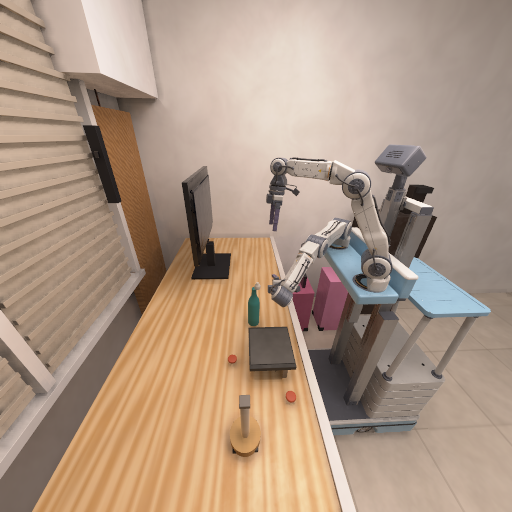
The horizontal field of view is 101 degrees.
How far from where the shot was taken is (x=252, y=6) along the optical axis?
144.1 centimetres

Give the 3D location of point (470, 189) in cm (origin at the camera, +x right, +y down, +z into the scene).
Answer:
(219.4, -68.0, 215.8)

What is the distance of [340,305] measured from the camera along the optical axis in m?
2.11

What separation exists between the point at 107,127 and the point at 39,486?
6.466 ft

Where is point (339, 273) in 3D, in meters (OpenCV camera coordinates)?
(0.398, 0.083, 1.005)

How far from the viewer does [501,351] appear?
2.09 meters

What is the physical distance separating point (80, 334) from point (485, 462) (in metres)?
2.60

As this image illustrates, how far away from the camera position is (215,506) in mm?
626

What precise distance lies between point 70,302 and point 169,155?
1.39 meters

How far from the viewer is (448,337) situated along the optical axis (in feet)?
7.32

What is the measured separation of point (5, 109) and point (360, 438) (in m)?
2.52

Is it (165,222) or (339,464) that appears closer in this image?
(339,464)

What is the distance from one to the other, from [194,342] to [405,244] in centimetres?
111.3

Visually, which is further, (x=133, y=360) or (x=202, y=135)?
(x=202, y=135)

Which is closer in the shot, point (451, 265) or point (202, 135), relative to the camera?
point (202, 135)

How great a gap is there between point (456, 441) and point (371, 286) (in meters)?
1.61

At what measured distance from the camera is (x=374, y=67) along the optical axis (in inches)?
64.41

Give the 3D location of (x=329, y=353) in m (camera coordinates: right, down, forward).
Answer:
(0.625, 0.829, 1.794)

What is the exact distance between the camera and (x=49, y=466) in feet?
3.46

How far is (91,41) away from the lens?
938 mm

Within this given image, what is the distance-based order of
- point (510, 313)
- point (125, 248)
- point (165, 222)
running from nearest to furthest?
point (125, 248), point (165, 222), point (510, 313)

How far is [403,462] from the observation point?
136.3 centimetres

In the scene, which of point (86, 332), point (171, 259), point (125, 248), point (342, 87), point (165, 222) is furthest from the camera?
point (171, 259)
